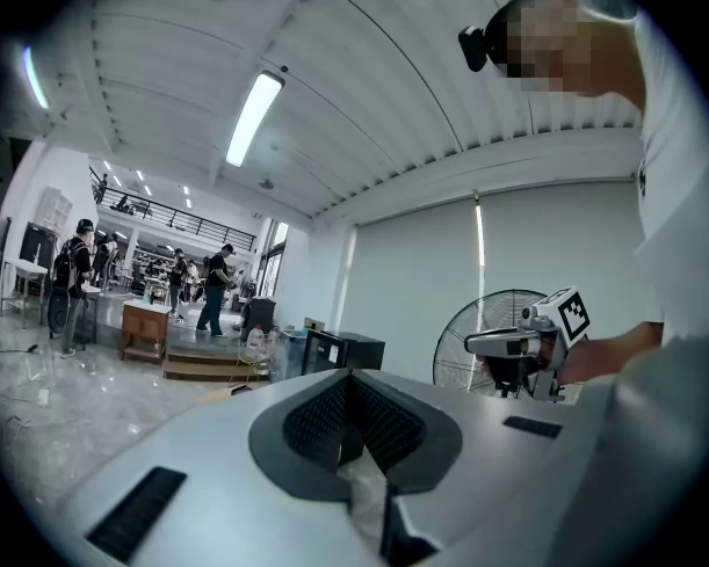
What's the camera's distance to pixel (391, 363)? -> ~1.81 metres.
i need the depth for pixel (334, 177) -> ~2.15 metres.
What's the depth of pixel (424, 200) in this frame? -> ~1.87 metres.
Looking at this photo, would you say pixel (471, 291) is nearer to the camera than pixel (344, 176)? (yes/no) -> Yes.
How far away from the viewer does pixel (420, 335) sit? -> ~1.66 metres.
